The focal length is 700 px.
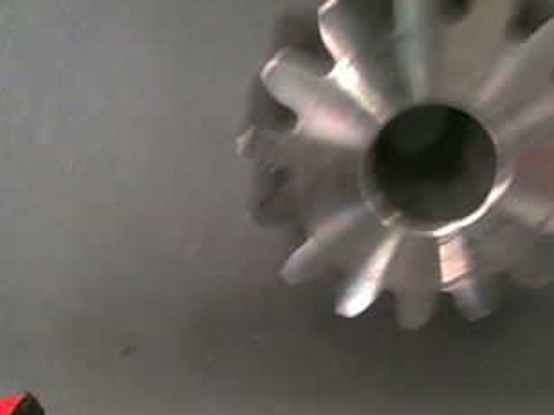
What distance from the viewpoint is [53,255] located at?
0.358 ft

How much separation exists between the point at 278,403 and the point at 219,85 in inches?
2.19

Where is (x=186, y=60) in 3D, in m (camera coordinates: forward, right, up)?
(0.096, -0.012, 0.019)

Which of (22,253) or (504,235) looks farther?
(22,253)

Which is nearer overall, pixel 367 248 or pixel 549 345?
pixel 367 248

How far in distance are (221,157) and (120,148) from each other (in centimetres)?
1.4

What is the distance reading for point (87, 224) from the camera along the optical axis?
107mm

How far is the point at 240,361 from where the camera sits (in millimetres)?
116

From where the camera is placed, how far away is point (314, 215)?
0.258 ft

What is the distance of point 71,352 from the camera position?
0.383ft

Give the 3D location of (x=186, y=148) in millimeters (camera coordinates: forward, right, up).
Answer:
(101, -12, 8)

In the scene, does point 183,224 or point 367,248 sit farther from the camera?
point 183,224

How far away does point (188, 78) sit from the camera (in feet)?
0.318

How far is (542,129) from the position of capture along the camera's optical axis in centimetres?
7.4

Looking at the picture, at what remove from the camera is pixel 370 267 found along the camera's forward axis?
8.1 cm

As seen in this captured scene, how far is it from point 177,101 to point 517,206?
0.156ft

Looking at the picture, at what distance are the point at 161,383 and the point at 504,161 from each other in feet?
0.233

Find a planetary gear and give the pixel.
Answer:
(435, 161)
